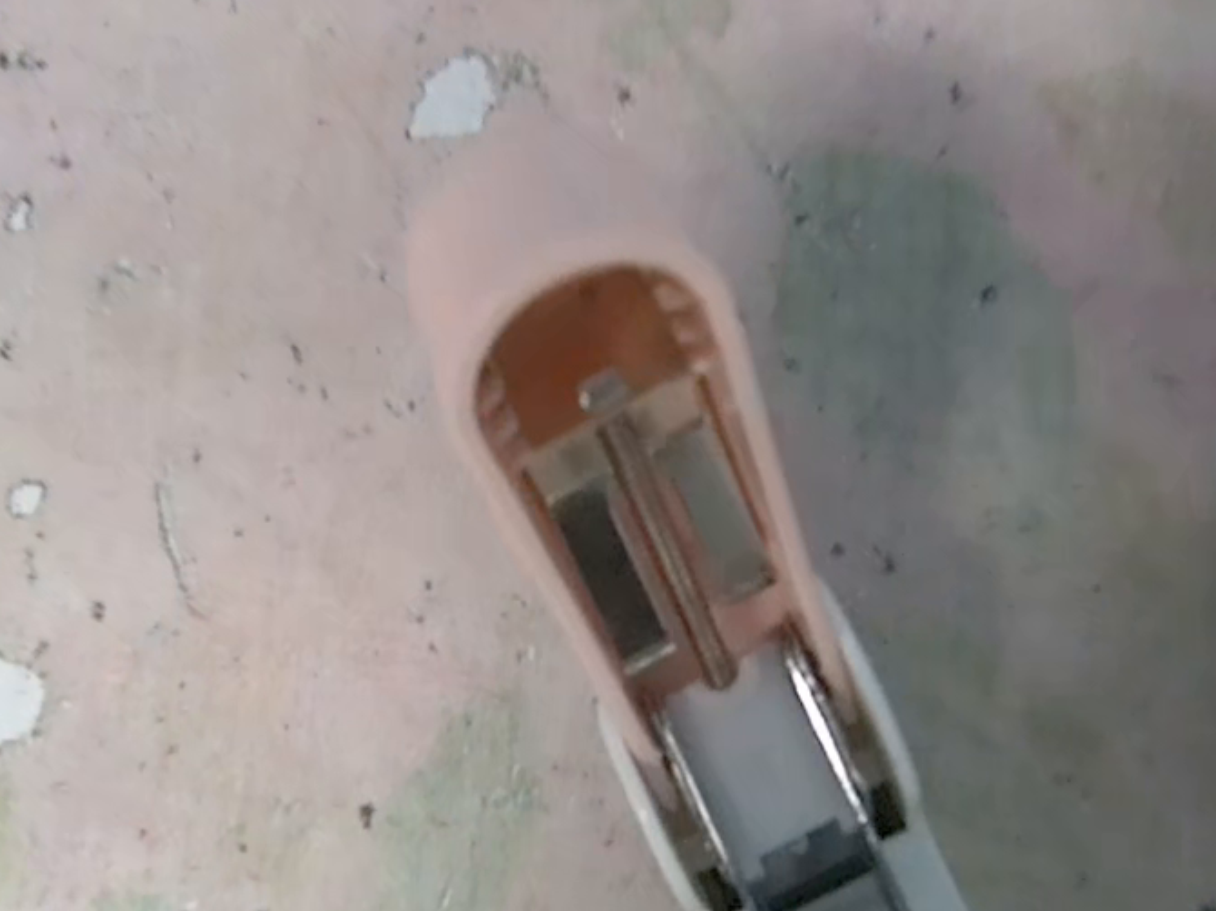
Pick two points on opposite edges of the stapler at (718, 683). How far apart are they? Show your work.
Actual size ~ 2.6 cm
Edge pixels: (601, 731), (852, 630)
Size in the image = sqrt((852 - 601)**2 + (731 - 630)**2) = 271 px
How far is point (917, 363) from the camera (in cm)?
14.8
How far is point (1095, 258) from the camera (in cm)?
14.6
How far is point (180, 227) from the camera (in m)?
0.161
